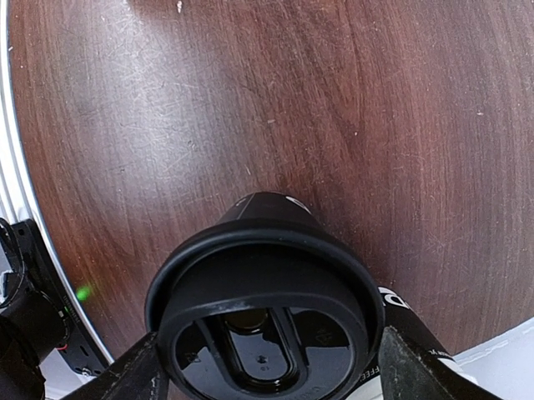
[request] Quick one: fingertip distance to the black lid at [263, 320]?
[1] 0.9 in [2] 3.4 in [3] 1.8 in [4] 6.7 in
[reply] [1] 0.9 in
